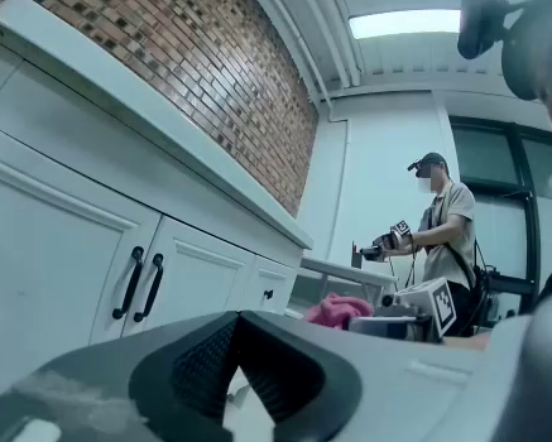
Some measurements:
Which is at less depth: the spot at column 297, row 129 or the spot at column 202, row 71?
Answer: the spot at column 202, row 71
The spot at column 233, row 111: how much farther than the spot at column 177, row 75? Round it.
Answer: approx. 33 cm
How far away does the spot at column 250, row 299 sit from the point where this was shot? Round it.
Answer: approx. 53 cm
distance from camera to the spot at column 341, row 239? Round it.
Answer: approx. 165 cm
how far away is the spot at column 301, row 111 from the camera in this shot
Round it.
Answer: approx. 174 cm
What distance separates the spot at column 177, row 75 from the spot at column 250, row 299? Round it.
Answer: approx. 96 cm
